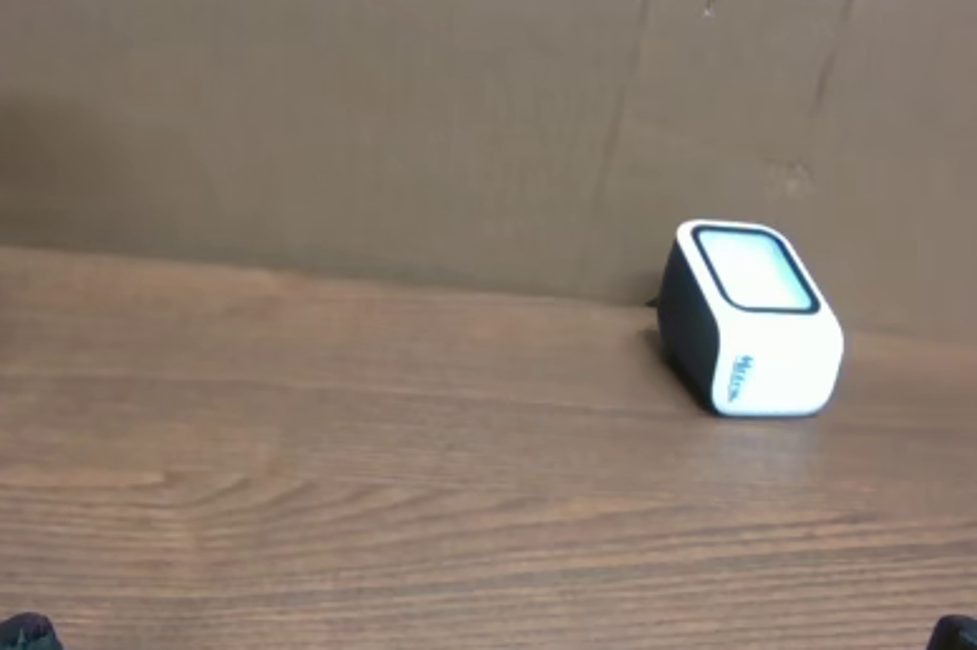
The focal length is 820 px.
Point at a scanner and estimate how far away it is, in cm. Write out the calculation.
Location: (754, 318)
Edges: (658, 318), (837, 318)
Size in pixels = 837 - 658 = 179 px
Real size ~ 11.5 cm
Distance from the camera = focal length * real size / size in pixels = 820 * 11.5 / 179 = 52.7 cm
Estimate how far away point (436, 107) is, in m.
0.578
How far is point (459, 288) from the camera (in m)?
0.634
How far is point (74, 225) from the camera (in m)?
0.604
